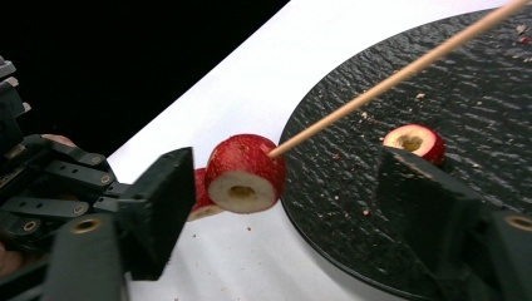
Input: Planning a pinch grasp on the red cored fruit at pixel (x=246, y=174): how wide is it?
A. 0.017 m
B. 0.032 m
C. 0.009 m
Output: B.
Input: Give me the depth of the dark plate.
A. 0.266 m
B. 0.061 m
C. 0.162 m
D. 0.099 m
Output: C.
